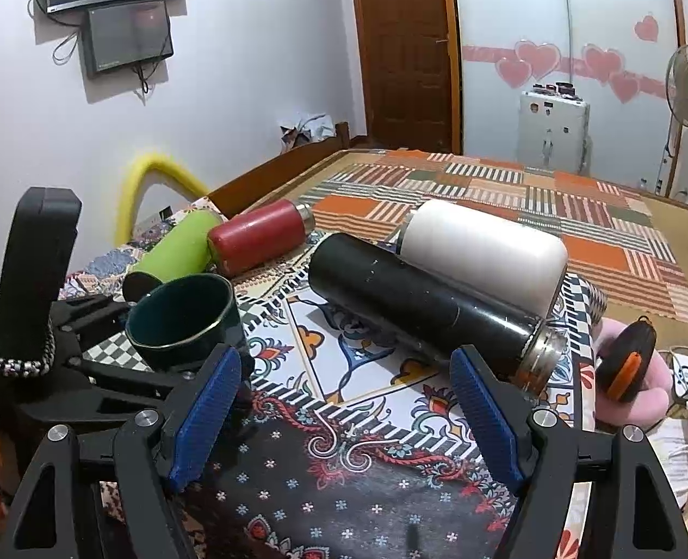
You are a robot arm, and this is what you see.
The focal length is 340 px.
Operator: Work out which of the surface at [445, 240] and the surface at [522, 132] is closer to the camera.
Robot: surface at [445, 240]
Operator: Estimate how far from the lens the surface at [490, 153] is. Report lengths in m. Leave out the unit.
Robot: 1.9
Operator: What distance is the surface at [403, 11] from the camera at, in m? Leave out the unit.
Robot: 2.0
Operator: distance from camera to the surface at [101, 230], in m? Leave out the unit.
Robot: 1.1
Operator: Pick the nearer of the surface at [98, 230] and the surface at [391, 60].
Robot: surface at [98, 230]
